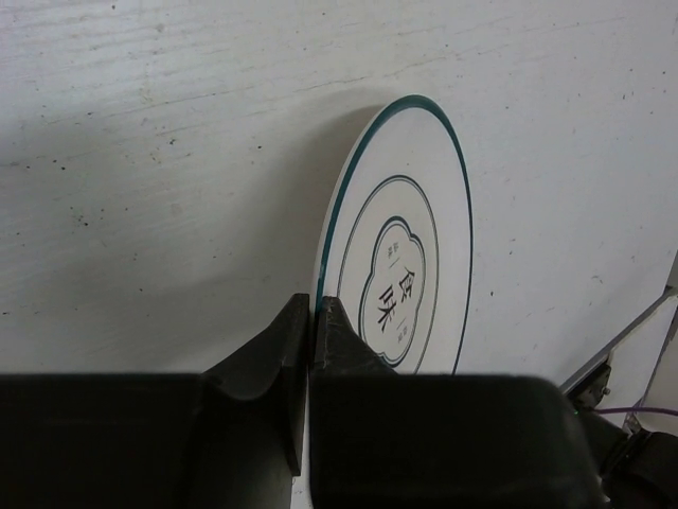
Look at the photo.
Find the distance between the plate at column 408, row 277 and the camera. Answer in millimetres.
210 mm
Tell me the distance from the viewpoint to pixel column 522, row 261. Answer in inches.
12.9 in
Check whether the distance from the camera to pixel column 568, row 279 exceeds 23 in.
no
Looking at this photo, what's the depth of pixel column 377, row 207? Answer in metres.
0.177 m
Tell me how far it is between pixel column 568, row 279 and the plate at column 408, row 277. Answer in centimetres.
26.0 cm
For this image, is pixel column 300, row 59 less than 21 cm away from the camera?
yes
